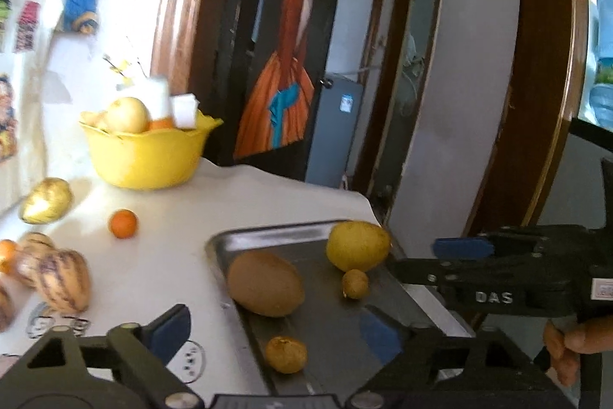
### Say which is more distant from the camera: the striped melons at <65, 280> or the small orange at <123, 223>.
The small orange.

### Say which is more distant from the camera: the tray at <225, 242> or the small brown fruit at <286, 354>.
The tray.

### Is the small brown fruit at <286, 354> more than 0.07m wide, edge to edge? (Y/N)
N.

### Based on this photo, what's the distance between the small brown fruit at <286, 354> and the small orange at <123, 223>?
Somewhere around 8.7in.

